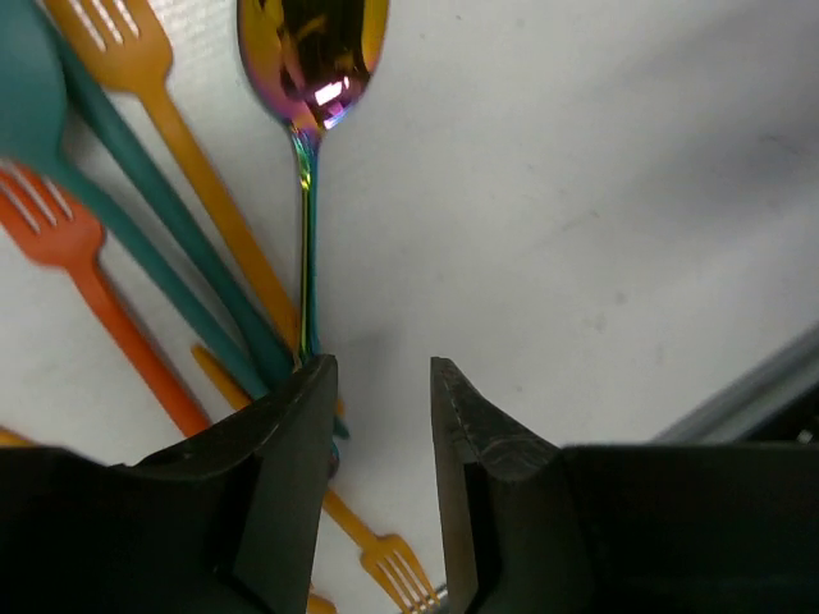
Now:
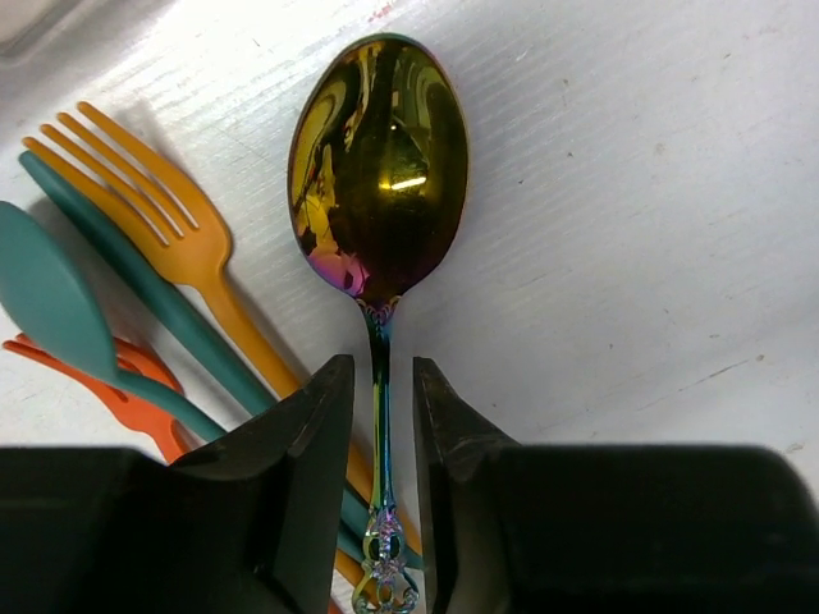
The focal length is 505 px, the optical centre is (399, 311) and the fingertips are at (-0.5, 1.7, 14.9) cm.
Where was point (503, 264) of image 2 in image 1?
[408, 111]
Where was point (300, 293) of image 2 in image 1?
[233, 124]
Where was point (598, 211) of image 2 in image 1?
[479, 71]
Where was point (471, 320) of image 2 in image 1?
[383, 163]
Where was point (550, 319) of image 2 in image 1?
[445, 167]
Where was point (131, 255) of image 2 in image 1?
[66, 51]
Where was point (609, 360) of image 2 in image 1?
[491, 210]
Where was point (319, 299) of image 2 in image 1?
[251, 130]
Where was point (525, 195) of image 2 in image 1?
[426, 50]
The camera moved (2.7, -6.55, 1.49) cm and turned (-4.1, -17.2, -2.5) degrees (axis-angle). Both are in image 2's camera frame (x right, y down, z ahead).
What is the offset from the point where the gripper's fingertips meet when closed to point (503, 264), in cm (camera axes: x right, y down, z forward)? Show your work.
In image 1: (408, 111)
Lens distortion: small
With the camera's turn undone = (408, 111) rotated by (4.1, 17.2, 2.5) degrees = (579, 59)
Shift in y = 59 - 264 = -205 px
Pixels from centre = 59 - 311 = -252 px
Depth = (focal length * move down - pixels from centre * move ahead) / shift = (505 * (-6.55) - (-252) * 1.49) / (-205) = (-3307.75 - (-375.48)) / (-205) = -2932.27 / (-205) = 14.3 cm
Right of the camera = (x - centre x) * depth / focal length = (503 - 399) * 14.3 / 505 = 2.9 cm
Down from the camera = (y - centre y) * depth / focal length = (264 - 311) * 14.3 / 505 = -1.3 cm
Offset = (right, down, depth) - fingertips = (2.9, -1.3, 14.3) - (-0.5, 1.7, 14.9) = (3.4, -3.0, -0.6) cm
Between the fingers? no
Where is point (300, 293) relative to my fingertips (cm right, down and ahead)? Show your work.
In image 1: (233, 124)
Lens distortion: small
With the camera's turn undone = (233, 124) rotated by (4.1, 17.2, 2.5) degrees = (397, 88)
Shift in y = 88 - 293 = -205 px
Pixels from centre = 88 - 311 = -223 px
Depth = (focal length * move down - pixels from centre * move ahead) / shift = (505 * (-6.55) - (-223) * 1.49) / (-205) = (-3307.75 - (-332.27)) / (-205) = -2975.48 / (-205) = 14.5 cm
Right of the camera = (x - centre x) * depth / focal length = (300 - 399) * 14.5 / 505 = -2.8 cm
Down from the camera = (y - centre y) * depth / focal length = (293 - 311) * 14.5 / 505 = -0.5 cm
Offset = (right, down, depth) - fingertips = (-2.8, -0.5, 14.5) - (-0.5, 1.7, 14.9) = (-2.3, -2.2, -0.4) cm
Between the fingers? maybe
